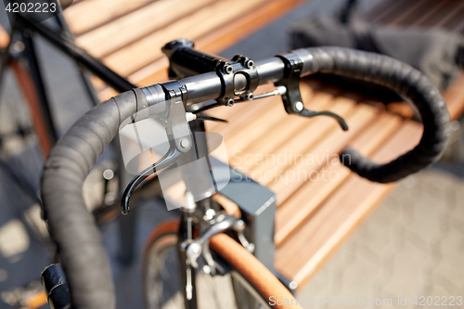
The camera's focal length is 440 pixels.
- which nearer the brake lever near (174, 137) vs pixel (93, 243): Pixel (93, 243)
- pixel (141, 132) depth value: 39.3 centimetres
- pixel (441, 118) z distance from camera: 46.8 centimetres
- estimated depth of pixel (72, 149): 32.7 centimetres
